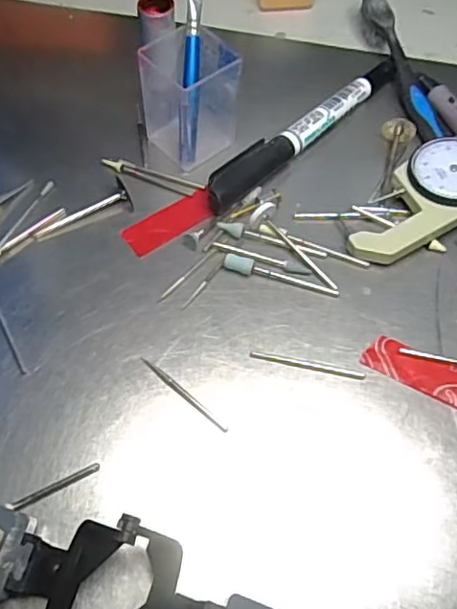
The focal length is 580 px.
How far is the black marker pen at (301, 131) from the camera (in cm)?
28.0
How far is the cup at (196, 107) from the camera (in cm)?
26.6
